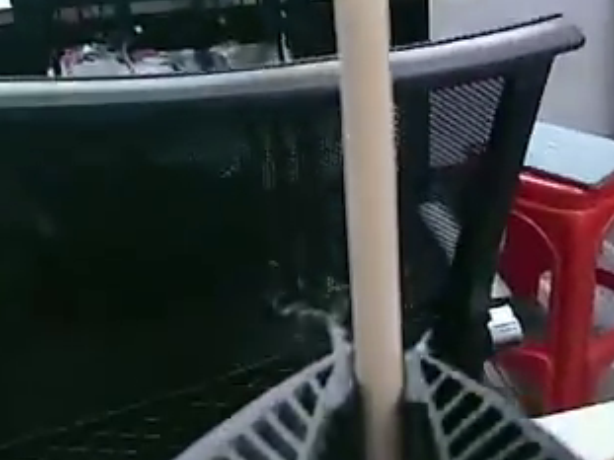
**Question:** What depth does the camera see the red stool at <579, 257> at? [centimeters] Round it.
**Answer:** 107 cm.

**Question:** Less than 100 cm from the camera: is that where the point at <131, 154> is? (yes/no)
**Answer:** yes

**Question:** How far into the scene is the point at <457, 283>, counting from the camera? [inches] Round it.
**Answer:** Looks like 22 in.

